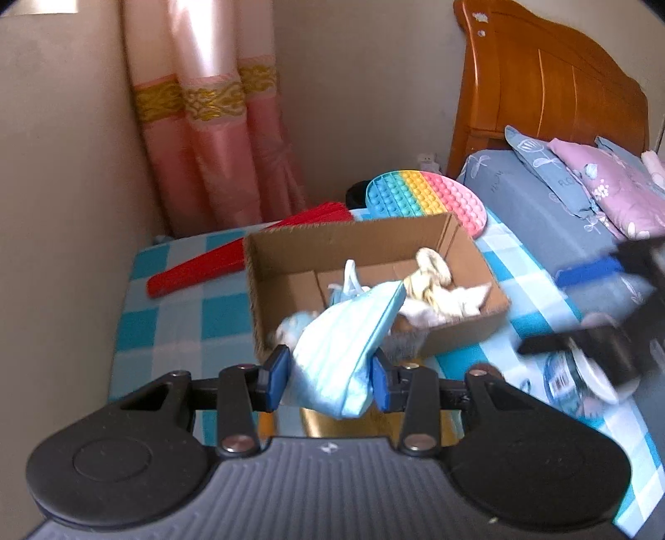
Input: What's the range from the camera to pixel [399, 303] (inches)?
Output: 5.7
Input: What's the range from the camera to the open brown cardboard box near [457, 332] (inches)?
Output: 9.9
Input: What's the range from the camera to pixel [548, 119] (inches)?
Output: 35.8
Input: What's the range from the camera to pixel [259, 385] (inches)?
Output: 4.0
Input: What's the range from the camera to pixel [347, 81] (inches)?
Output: 34.9
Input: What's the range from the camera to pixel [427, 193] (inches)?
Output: 18.7
